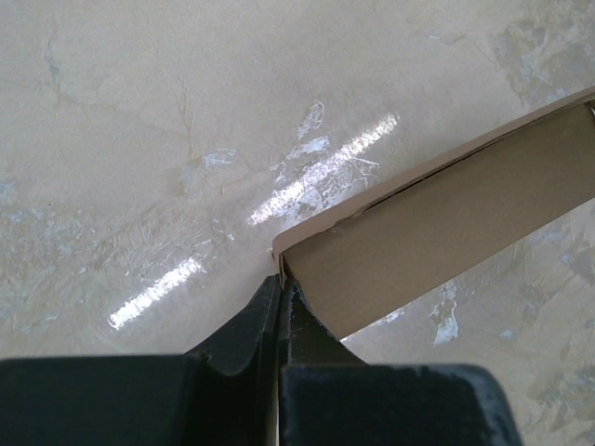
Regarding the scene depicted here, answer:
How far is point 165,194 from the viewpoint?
0.257m

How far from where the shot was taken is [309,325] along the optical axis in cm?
9.4

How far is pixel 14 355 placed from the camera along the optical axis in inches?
9.55

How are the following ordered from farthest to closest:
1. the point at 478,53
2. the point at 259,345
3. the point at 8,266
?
the point at 478,53, the point at 8,266, the point at 259,345

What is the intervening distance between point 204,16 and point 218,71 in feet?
0.143

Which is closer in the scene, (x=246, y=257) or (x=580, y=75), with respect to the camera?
(x=246, y=257)

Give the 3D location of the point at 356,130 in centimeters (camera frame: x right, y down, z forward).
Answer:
(4.0, -7.2, 27.2)

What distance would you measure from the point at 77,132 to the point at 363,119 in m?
0.207

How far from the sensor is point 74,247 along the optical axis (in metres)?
0.250

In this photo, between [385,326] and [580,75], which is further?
[580,75]

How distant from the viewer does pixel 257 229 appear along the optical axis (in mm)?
262

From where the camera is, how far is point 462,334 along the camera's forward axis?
0.270 m

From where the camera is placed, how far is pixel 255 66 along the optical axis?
269 millimetres

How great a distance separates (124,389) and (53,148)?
0.282 metres

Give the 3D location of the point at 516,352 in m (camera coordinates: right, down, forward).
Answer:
(0.162, 0.096, 0.273)

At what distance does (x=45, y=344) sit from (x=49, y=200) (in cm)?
9.9

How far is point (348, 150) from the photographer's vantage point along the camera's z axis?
0.271m

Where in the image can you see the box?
(447, 218)
